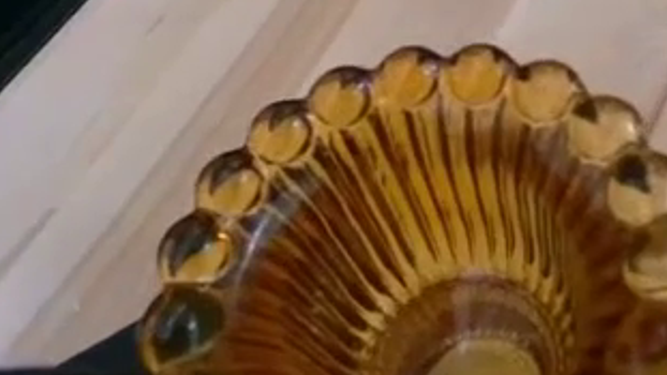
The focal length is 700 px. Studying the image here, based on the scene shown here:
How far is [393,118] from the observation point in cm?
7.7

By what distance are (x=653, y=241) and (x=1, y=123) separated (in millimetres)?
200

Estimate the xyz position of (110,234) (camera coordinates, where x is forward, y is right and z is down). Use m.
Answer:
(0.181, -0.052, 0.011)

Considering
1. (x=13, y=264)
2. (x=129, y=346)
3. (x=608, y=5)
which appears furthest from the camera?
(x=13, y=264)

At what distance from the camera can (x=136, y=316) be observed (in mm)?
166

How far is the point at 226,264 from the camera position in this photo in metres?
0.071

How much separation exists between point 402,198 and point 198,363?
28mm

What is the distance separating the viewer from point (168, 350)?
0.066 metres

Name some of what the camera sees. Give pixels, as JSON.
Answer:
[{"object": "amber glass holder", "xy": [438, 292]}]

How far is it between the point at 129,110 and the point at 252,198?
0.135 meters

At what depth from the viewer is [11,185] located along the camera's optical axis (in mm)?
200

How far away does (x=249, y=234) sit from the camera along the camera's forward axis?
0.074 m

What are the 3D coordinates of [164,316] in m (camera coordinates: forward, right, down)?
(0.070, -0.015, 0.012)

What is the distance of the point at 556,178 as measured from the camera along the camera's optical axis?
0.225 ft

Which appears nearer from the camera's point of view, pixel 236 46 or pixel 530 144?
pixel 530 144

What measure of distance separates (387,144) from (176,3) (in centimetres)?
16.1

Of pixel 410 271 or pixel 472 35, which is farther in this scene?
pixel 472 35

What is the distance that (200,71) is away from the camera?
200 mm
